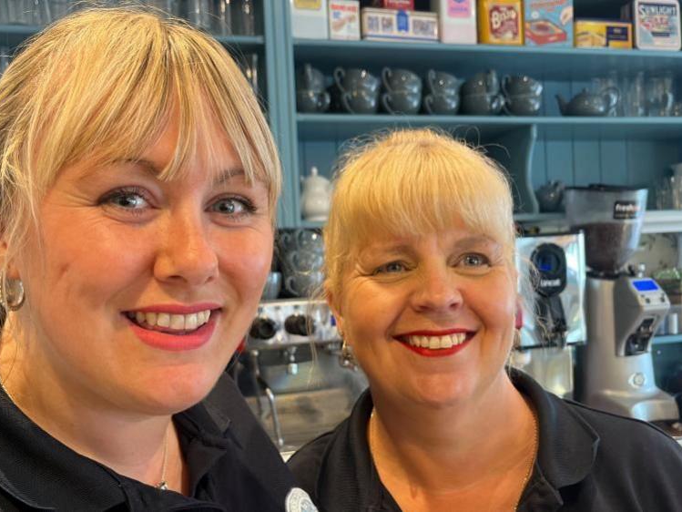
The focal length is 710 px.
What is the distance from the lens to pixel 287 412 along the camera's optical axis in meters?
2.27

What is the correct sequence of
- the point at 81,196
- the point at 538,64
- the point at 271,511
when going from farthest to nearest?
the point at 538,64
the point at 271,511
the point at 81,196

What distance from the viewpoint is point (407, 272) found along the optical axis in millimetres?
1115

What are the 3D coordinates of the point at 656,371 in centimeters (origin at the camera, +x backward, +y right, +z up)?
(-330, 145, -53)

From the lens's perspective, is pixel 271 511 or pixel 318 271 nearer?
pixel 271 511

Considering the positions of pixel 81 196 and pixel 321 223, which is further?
pixel 321 223

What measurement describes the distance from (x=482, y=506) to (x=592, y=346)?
154 cm

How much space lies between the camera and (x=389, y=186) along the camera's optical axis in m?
1.13

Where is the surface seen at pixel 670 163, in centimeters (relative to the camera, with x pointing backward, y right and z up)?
(-334, 153, 43)

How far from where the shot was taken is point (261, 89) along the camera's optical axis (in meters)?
2.44

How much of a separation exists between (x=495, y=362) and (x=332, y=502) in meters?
0.34

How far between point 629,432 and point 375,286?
1.53ft

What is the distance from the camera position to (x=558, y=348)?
99.6 inches

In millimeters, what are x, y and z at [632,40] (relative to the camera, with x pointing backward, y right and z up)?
(-2837, 1154, 854)

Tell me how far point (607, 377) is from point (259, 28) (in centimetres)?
168

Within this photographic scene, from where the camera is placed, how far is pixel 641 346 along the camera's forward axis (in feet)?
7.98

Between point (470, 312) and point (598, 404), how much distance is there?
1570mm

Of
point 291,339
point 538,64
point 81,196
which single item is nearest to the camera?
point 81,196

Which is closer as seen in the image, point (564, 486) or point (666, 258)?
point (564, 486)

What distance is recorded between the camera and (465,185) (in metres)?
1.12

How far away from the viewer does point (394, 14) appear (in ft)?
8.25

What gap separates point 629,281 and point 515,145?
0.69 metres

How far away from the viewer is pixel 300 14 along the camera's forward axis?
2.42m
